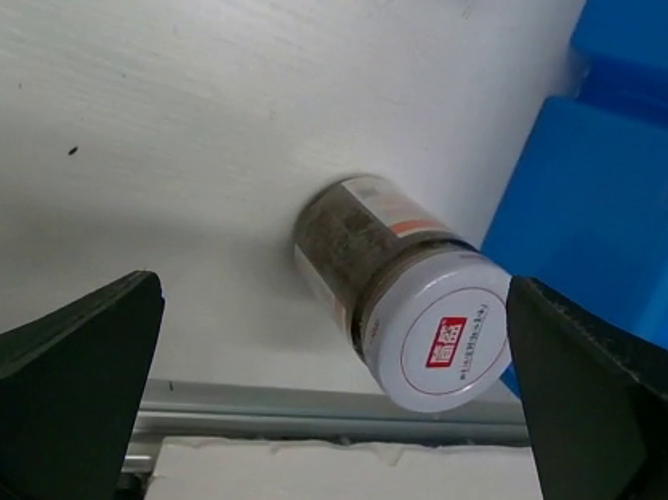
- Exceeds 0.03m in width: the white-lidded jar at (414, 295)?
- Yes
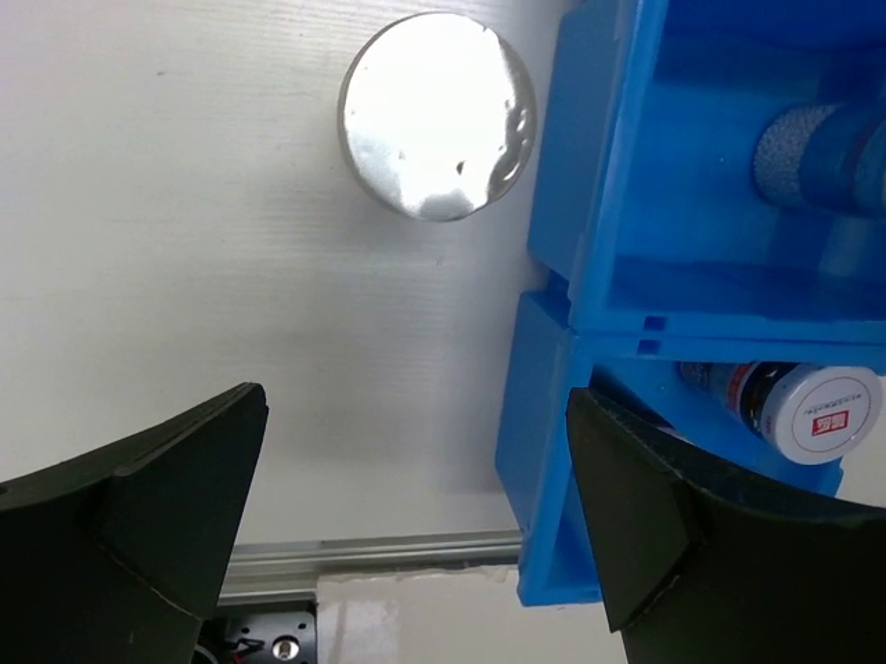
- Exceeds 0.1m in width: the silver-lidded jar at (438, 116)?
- No
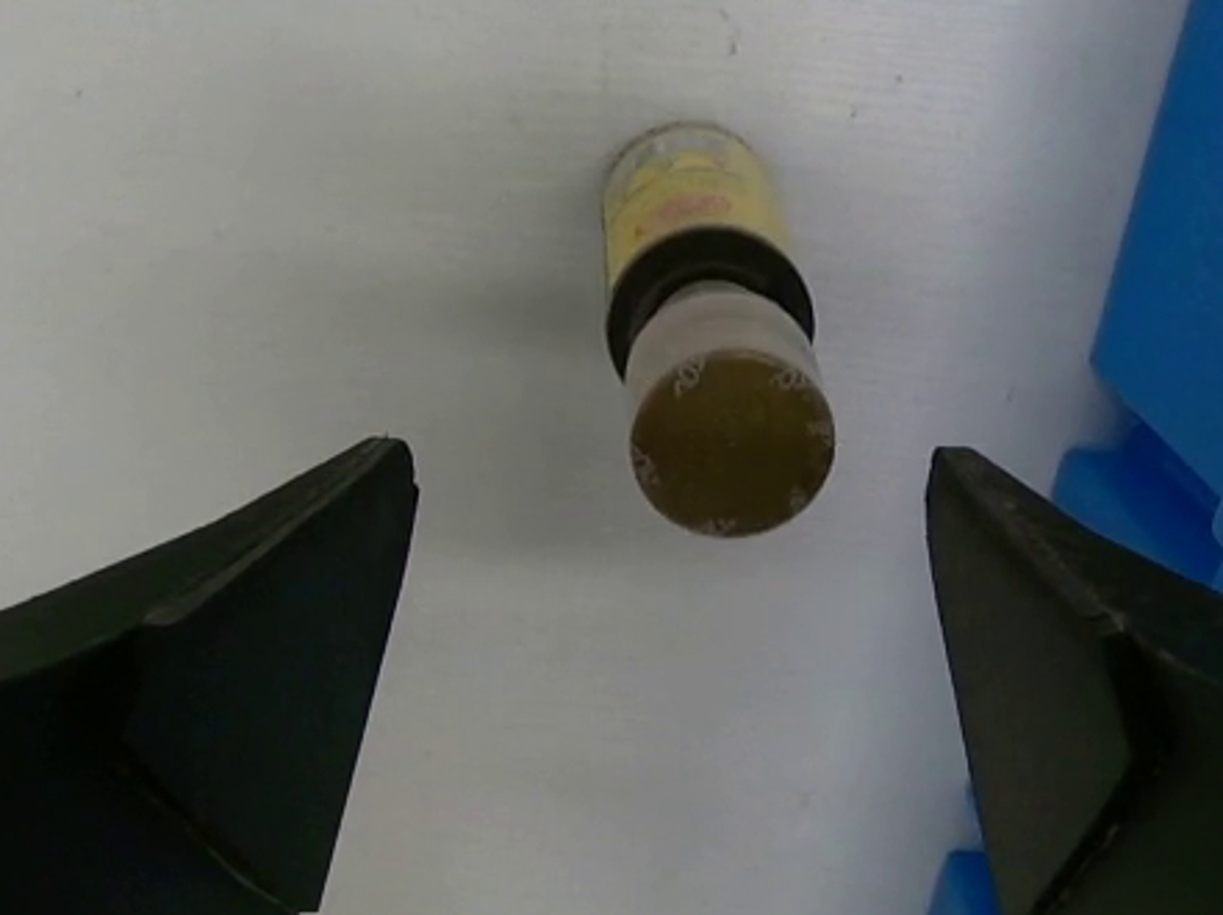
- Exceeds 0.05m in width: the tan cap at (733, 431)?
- No
